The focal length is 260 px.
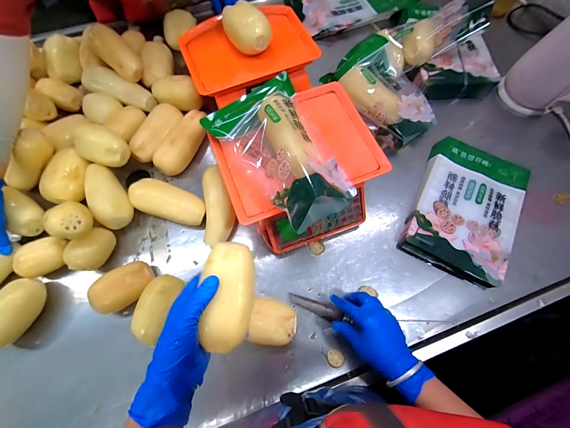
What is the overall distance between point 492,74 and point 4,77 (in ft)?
3.371

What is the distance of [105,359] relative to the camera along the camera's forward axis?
1.599ft

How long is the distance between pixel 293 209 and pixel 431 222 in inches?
13.36

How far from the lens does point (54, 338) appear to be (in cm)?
49.9

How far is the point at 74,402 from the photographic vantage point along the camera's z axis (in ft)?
1.530

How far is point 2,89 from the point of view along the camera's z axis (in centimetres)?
46.6

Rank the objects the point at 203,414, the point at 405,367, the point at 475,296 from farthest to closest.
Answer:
the point at 475,296
the point at 203,414
the point at 405,367

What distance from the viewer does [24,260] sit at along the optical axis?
1.637 feet

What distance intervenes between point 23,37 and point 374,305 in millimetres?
777

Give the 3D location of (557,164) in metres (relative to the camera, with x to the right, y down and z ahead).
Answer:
(0.677, -0.123, 0.642)

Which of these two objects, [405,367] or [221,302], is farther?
[405,367]

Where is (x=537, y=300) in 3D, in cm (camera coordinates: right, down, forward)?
(47.7, 16.3, 48.8)

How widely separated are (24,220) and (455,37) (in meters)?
1.013

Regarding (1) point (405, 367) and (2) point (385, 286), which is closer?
(1) point (405, 367)

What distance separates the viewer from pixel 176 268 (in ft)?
1.774

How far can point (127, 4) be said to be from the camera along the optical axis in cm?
60.2

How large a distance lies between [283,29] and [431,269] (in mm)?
626

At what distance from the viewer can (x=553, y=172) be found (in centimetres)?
65.1

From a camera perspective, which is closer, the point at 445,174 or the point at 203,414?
the point at 203,414

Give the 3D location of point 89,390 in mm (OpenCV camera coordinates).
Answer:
(-357, 322, 472)

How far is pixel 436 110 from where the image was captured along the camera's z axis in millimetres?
715

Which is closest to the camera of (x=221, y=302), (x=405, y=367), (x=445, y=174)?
(x=221, y=302)

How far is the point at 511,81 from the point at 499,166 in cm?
23.2
